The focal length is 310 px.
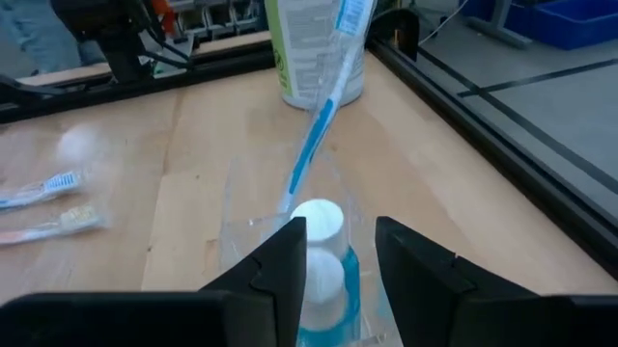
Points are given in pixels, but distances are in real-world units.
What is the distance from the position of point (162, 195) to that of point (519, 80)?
92.31 inches

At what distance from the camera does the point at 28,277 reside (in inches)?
9.46

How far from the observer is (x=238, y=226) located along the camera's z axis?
256 millimetres

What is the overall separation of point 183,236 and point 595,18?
9.787 ft

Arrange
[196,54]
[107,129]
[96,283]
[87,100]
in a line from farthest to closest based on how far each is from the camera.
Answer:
[196,54]
[87,100]
[107,129]
[96,283]

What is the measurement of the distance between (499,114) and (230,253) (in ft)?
6.348

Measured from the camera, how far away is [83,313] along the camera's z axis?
35mm

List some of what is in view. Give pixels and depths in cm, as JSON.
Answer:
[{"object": "toothbrushing station", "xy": [322, 224], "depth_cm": 12.1}]

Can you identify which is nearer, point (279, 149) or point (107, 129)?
point (279, 149)

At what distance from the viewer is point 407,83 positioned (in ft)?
1.296

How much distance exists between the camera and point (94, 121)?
0.420 metres

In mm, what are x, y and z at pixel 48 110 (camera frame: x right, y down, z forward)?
(-377, -93, 446)

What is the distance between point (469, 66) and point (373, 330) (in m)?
2.460

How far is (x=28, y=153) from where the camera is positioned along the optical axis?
1.239ft

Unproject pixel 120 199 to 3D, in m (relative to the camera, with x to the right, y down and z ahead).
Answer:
(-0.181, 0.023, 0.296)

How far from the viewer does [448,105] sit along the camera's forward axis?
0.321 meters

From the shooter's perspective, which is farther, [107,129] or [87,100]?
[87,100]

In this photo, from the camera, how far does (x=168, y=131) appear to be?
0.379m
